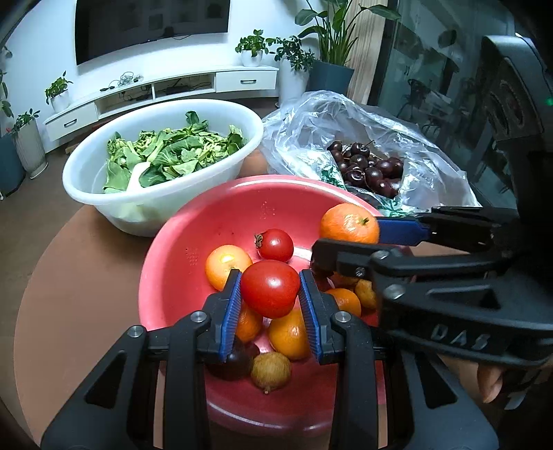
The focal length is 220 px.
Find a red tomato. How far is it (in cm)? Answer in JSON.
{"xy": [270, 288], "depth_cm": 11.0}
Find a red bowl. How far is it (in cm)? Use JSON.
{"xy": [173, 277], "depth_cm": 13.2}
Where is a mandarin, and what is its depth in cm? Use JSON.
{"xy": [349, 223], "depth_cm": 12.7}
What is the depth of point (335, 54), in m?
1.486
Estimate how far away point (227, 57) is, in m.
1.450
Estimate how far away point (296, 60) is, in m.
1.478
